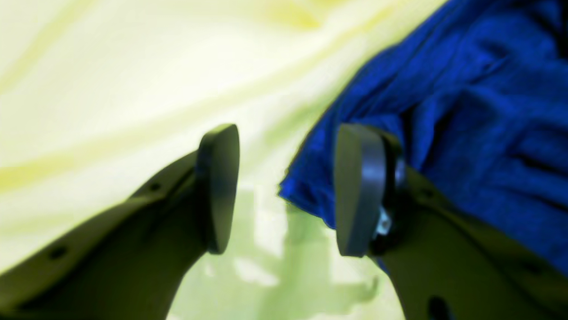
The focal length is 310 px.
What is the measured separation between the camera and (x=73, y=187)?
7.24 inches

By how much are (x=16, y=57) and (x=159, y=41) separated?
2.99 inches

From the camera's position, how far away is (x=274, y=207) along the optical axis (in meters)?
0.200

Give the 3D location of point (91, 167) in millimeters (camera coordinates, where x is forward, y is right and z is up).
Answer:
(183, -113, -4)

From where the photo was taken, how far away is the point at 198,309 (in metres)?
0.206

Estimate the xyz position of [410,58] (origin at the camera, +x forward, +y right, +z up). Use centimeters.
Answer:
(17.3, 7.3, 5.8)

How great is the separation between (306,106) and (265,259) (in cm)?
10.4

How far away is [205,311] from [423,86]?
0.202 m

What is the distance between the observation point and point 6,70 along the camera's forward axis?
0.169m

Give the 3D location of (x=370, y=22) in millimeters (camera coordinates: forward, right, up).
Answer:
(185, 54, 85)

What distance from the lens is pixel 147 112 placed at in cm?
18.1

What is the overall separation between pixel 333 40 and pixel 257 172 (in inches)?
3.69

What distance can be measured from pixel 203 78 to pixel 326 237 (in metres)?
0.129

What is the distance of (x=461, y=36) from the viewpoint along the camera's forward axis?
0.180 meters

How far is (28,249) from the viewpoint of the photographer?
0.614ft

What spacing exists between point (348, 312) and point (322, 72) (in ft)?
0.550

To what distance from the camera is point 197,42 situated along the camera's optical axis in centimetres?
17.7

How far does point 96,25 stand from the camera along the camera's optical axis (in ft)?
0.556
